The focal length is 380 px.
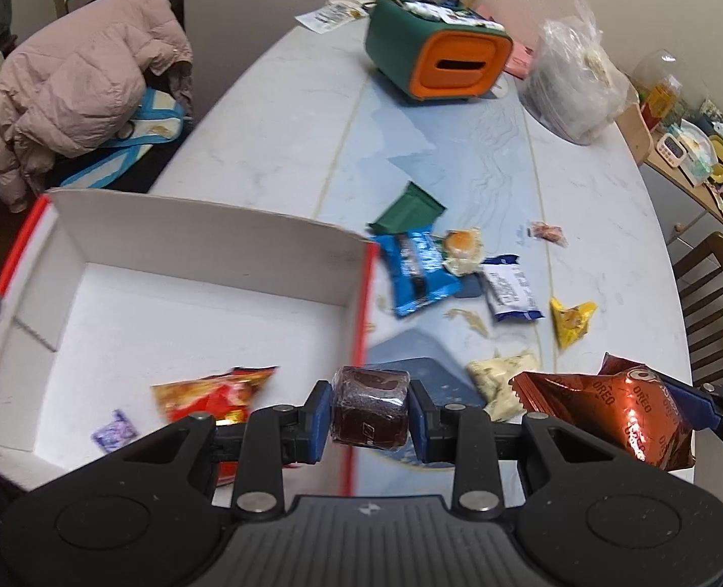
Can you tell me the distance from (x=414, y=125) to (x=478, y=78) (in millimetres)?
155

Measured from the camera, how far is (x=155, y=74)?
72.4 cm

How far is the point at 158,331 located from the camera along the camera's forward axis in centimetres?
29.8

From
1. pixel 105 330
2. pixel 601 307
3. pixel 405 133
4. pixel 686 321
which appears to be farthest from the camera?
pixel 686 321

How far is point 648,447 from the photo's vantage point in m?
0.100

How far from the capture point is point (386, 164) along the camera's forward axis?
447 millimetres

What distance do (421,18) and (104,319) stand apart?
0.525 m

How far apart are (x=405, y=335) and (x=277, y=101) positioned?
1.189 ft

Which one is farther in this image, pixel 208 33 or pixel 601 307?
pixel 208 33

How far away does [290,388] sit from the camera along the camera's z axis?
30.2 cm

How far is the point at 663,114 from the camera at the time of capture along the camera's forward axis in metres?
0.616

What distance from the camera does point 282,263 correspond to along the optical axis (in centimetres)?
29.3

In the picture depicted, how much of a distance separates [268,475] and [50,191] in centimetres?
30.0

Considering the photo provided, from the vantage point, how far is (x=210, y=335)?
1.009 ft

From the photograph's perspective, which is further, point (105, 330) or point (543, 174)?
point (543, 174)

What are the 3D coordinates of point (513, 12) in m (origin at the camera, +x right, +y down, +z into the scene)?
(0.381, -0.718, 0.709)

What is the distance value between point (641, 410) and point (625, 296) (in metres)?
0.430

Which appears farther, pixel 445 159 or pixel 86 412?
pixel 445 159

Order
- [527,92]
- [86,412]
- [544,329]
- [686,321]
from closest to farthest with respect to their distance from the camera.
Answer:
1. [86,412]
2. [544,329]
3. [527,92]
4. [686,321]

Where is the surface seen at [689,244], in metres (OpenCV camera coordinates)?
(0.932, -0.144, 0.770)

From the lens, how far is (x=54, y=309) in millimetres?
256

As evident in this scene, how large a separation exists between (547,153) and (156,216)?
22.90 inches

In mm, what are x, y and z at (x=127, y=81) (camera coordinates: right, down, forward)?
(-493, -447, 592)
